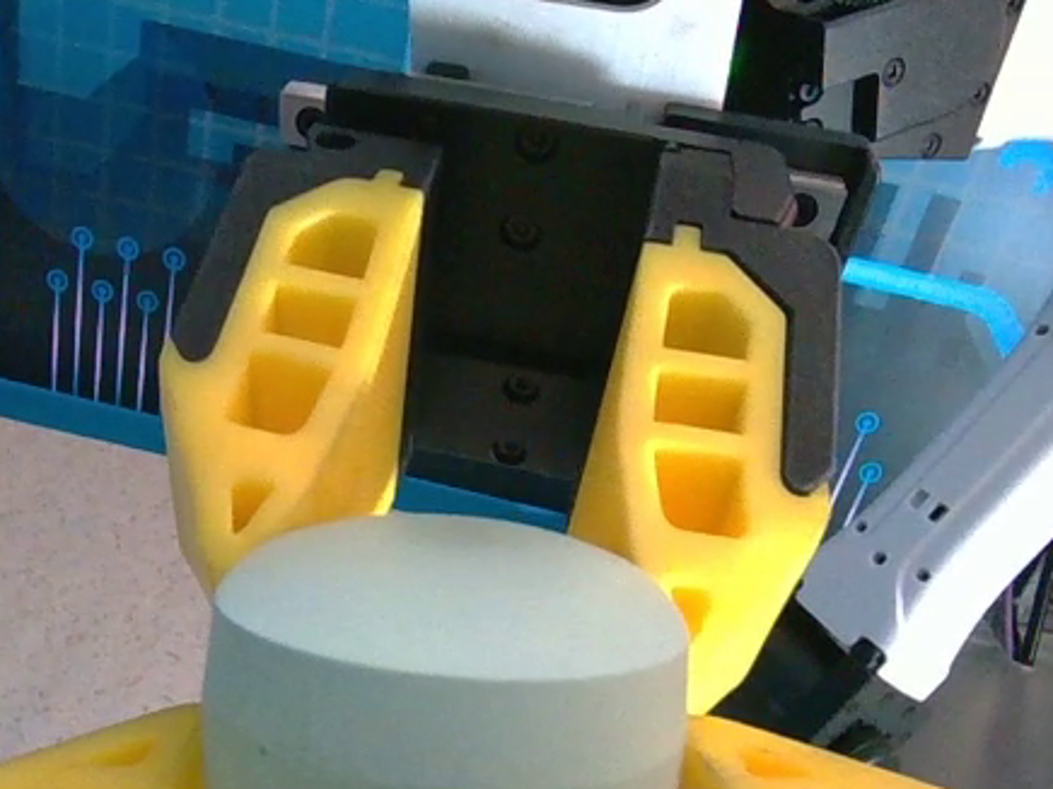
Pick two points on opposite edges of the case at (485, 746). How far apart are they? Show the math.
Real span ≈ 3.6 cm
Edges: (204, 746), (684, 746)
Span in the image = 684 − 204 = 480 px
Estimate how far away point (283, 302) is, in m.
0.119
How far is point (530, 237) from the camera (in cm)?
15.1
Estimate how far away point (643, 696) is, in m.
0.067
